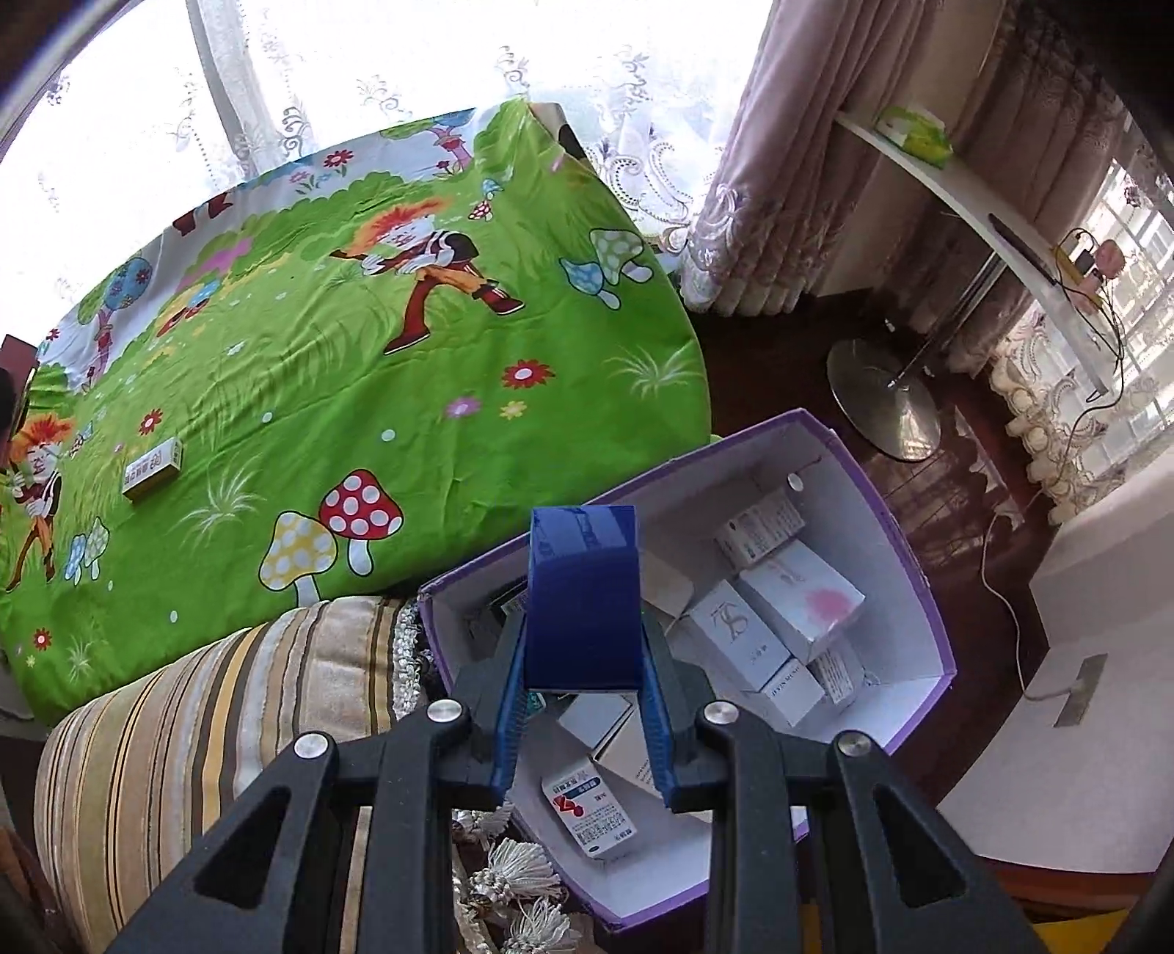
**Question:** Where should a robot be, left or right of the small pale carton seen at (805, 601), to pull it away from the side edge of the picture it's nearest?
**Answer:** left

**Question:** Suppose the picture is rotated 270 degrees counterclockwise. Is the purple-rimmed white box seen at (894, 610) then in the top or bottom half?
**Answer:** bottom

